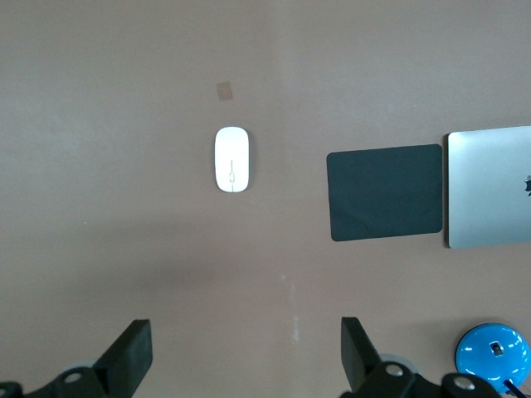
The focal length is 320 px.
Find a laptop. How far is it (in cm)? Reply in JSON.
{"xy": [489, 161], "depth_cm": 57.0}
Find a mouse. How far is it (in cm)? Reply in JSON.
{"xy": [231, 147], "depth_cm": 54.8}
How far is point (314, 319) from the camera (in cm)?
61.5
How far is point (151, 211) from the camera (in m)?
0.580
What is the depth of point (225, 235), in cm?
58.9
